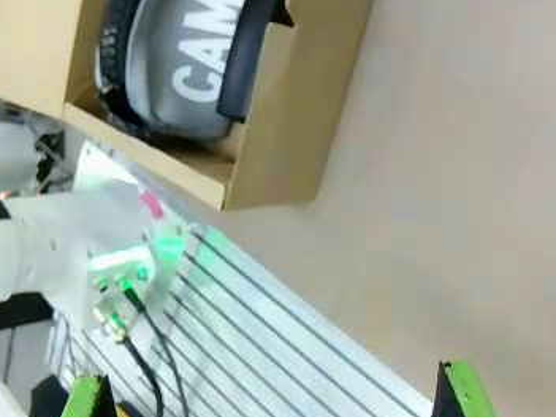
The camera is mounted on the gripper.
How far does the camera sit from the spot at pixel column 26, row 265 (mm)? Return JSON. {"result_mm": 586}
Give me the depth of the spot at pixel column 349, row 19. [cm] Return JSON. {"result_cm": 33.1}
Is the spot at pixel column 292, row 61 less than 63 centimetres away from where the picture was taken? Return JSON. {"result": true}
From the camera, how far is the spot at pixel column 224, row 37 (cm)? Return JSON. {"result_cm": 38.4}
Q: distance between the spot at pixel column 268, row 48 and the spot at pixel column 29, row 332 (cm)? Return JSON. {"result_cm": 281.4}
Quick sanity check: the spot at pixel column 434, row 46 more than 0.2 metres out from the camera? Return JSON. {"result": true}
